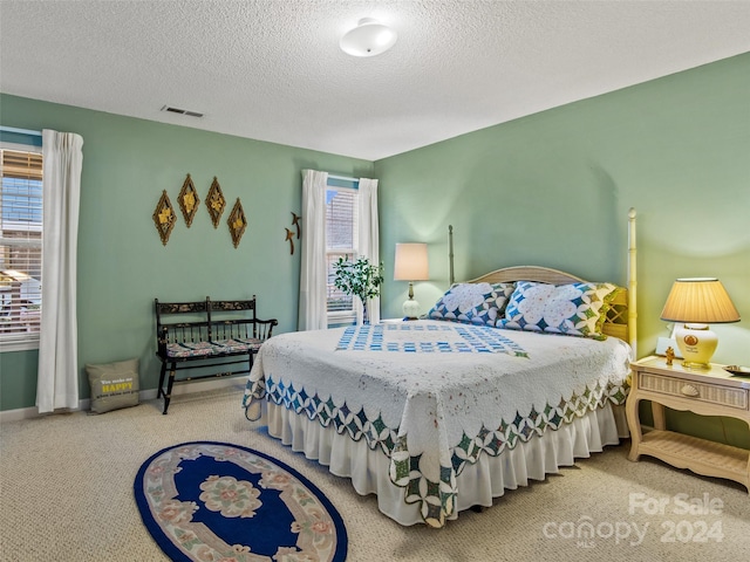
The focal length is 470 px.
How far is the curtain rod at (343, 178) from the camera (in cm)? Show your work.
Edges: (328, 175), (358, 179)
Real size ≈ 36.4 cm
Size in pixels = √((358 - 328)² + (179 - 175)²) = 30 px
Depth = focal length · real size / size in pixels = 470 · 36.4 / 30 = 570.3 cm
